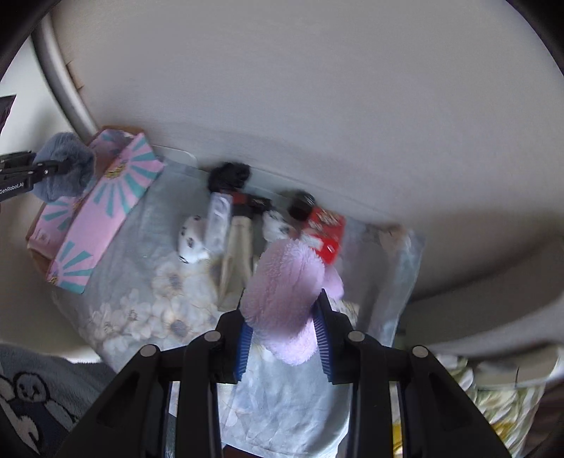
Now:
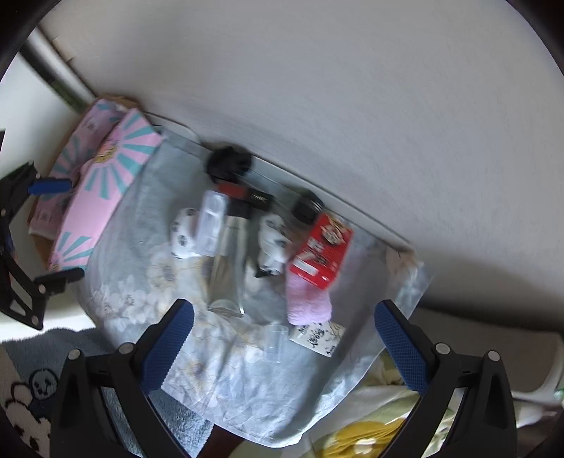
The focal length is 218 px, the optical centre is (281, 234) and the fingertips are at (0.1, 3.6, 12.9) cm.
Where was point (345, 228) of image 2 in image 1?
[338, 215]
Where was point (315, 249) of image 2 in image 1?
[316, 228]
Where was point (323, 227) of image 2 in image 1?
[319, 214]
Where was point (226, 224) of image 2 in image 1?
[232, 224]
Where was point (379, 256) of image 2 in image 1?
[373, 240]
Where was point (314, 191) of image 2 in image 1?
[306, 189]
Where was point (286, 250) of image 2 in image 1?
[290, 236]
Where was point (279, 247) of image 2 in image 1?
[283, 234]
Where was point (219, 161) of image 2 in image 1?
[221, 172]
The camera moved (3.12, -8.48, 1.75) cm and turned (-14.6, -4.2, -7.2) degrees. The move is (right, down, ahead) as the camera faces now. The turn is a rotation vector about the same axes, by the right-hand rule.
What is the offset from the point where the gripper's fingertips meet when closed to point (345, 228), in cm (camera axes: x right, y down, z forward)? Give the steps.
Same point in image 1: (338, 215)
Lens distortion: small
Corrected for the turn = (338, 215) rotated by (14.6, 4.2, 7.2) degrees = (365, 165)
Parallax in y = 165 - 228 = -63 px
Pixels from centre = 165 - 234 = -69 px
Depth = (focal length × move down - pixels from centre × move ahead) / parallax = (218 × (-8.48) - (-69) × 1.75) / (-63) = (-1848.64 - (-120.75)) / (-63) = -1727.89 / (-63) = 27.4 cm
Right of the camera ≈ 8.5 cm
Down from the camera ≈ -0.8 cm
Offset = (right, down, depth) - fingertips = (8.5, -0.8, 27.4) - (0.1, 3.6, 12.9) = (8.4, -4.4, 14.5) cm
Between the fingers? no
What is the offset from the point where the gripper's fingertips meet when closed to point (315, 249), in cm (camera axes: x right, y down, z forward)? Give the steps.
Same point in image 1: (316, 228)
Lens distortion: small
Corrected for the turn = (316, 228) rotated by (14.6, 4.2, 7.2) degrees = (338, 176)
Parallax in y = 176 - 249 = -73 px
Pixels from centre = 176 - 234 = -58 px
Depth = (focal length × move down - pixels from centre × move ahead) / parallax = (218 × (-8.48) - (-58) × 1.75) / (-73) = (-1848.64 - (-101.5)) / (-73) = -1747.14 / (-73) = 23.9 cm
Right of the camera ≈ 3.9 cm
Down from the camera ≈ 1.7 cm
Offset = (right, down, depth) - fingertips = (3.9, 1.7, 23.9) - (0.1, 3.6, 12.9) = (3.8, -1.9, 11.0) cm
Between the fingers? no
